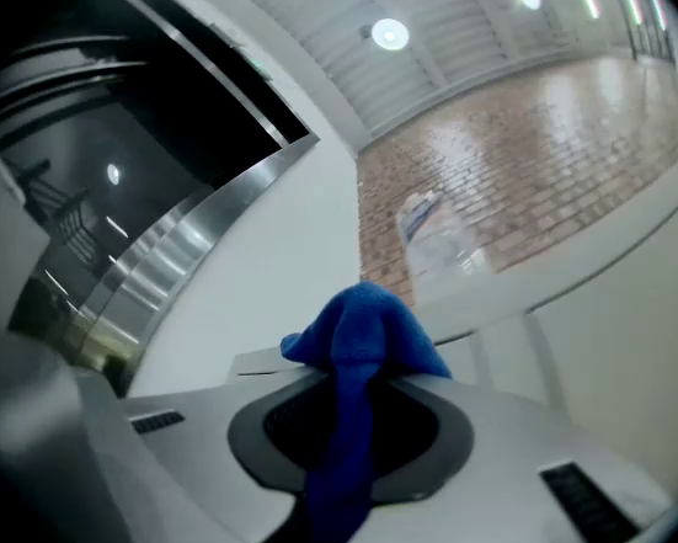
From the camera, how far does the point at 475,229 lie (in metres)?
0.617

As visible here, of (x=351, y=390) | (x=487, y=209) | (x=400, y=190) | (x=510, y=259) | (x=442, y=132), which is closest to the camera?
(x=351, y=390)

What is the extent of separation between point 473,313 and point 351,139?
3.798 meters

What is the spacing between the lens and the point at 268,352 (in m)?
0.218

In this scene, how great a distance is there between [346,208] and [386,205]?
0.278 metres

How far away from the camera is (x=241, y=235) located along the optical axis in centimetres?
39.3

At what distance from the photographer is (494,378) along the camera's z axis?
2.76 inches

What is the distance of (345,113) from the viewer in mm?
2741

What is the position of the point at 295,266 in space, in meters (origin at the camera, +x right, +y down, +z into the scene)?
(-0.121, -0.014, 0.517)

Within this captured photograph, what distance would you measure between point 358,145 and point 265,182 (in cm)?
336.0

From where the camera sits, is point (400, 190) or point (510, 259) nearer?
point (510, 259)

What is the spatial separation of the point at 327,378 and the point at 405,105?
4186mm

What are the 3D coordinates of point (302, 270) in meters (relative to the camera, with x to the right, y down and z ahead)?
(-0.107, -0.004, 0.533)

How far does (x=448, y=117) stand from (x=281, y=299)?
2.621 metres

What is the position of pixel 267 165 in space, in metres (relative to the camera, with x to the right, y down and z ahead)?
(-0.236, -0.343, 0.545)

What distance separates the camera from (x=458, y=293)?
113 mm

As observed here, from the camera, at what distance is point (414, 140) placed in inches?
67.62

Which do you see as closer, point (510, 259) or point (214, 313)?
point (214, 313)

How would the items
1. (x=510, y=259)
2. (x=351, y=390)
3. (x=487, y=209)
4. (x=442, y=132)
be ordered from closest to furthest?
(x=351, y=390) → (x=510, y=259) → (x=487, y=209) → (x=442, y=132)

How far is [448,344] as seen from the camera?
9.8 cm

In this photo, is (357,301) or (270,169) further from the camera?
(270,169)

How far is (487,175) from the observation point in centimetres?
72.8

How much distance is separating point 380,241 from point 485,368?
0.924 metres
